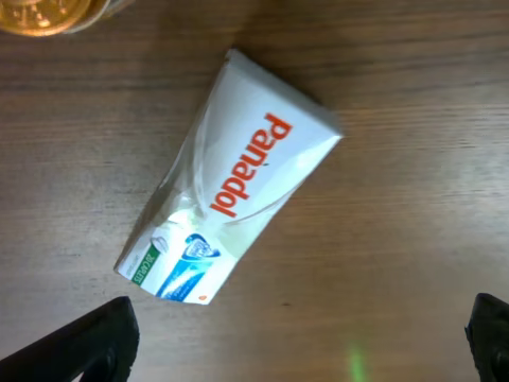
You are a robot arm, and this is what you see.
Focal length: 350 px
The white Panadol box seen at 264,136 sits 66 millimeters from the gripper's fingertips.
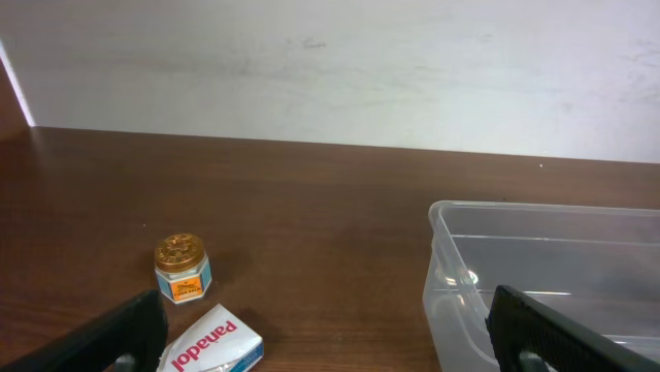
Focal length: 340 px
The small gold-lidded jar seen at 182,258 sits 216 millimeters from the gripper's fingertips.
